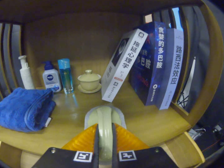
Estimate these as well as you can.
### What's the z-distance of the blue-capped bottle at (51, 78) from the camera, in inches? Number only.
12.4

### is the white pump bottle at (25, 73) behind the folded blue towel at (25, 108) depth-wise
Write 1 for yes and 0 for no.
1

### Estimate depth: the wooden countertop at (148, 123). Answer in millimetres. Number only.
211

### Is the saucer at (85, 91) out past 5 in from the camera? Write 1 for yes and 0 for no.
1

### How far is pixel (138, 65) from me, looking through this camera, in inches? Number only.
12.5

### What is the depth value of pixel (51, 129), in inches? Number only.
6.9

